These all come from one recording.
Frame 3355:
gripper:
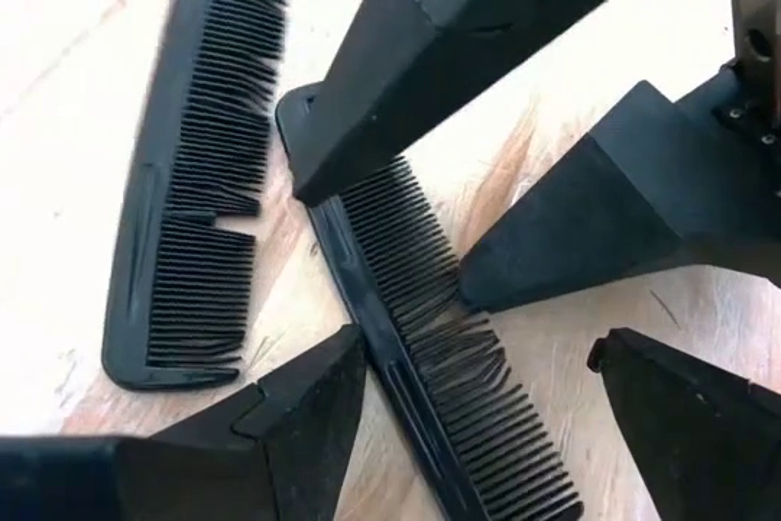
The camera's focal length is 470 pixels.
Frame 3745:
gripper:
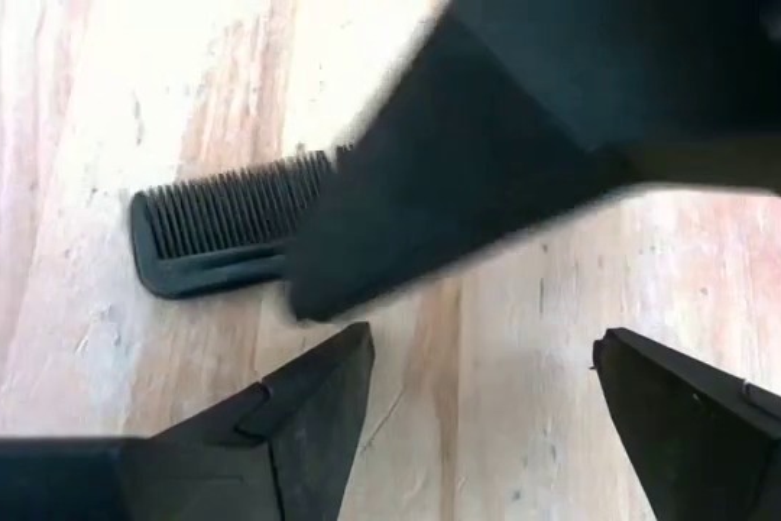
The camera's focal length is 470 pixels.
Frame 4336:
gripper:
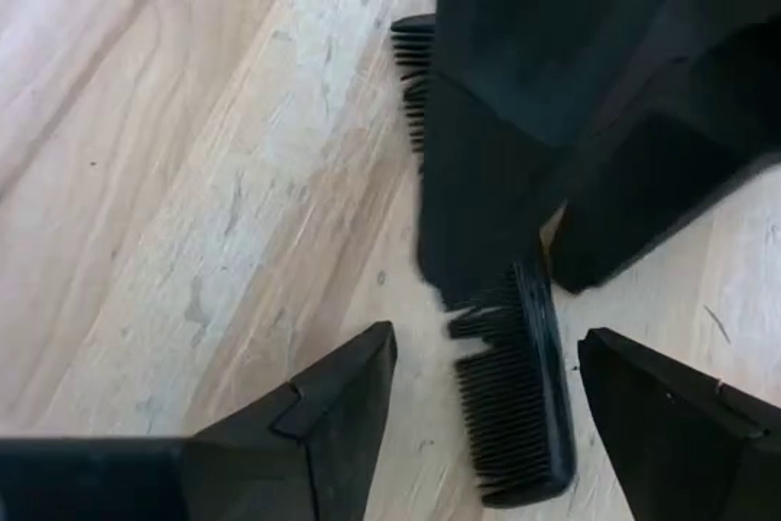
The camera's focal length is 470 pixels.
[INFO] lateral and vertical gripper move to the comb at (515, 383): right: 0.8 centimeters / down: 1.0 centimeters
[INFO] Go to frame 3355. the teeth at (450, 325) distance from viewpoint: 11.8 centimeters
